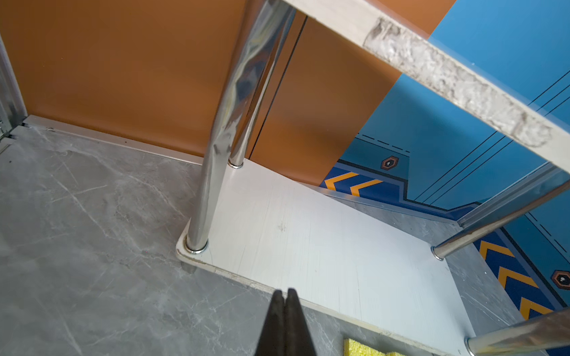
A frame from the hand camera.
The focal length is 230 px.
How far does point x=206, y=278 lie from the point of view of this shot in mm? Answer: Looks like 333 mm.
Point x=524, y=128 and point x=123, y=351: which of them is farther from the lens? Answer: Probably point x=123, y=351.
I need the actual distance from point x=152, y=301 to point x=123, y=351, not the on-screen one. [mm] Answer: approx 50 mm
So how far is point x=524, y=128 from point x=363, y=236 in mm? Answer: approx 335 mm
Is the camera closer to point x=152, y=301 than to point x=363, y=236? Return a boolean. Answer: True
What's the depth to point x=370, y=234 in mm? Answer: 442 mm, roughly.
